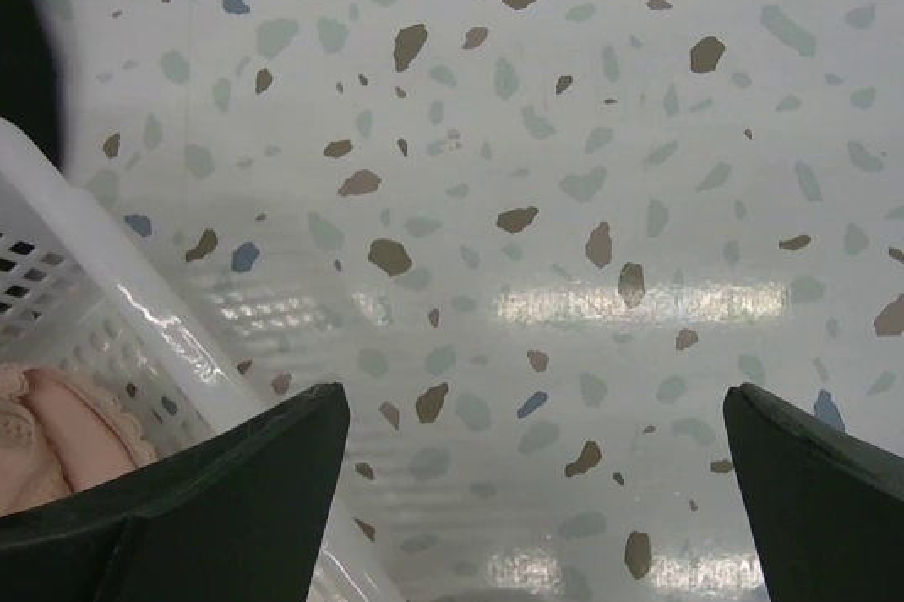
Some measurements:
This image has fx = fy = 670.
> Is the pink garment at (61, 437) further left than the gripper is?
Yes.
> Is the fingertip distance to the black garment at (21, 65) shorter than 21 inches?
Yes.
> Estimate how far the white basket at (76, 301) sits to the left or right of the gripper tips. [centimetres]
About 22.1 centimetres left, I think.
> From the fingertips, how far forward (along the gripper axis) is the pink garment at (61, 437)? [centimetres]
Estimated 4.7 centimetres.
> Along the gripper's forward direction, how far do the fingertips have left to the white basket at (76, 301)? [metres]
0.124 metres from the fingertips.
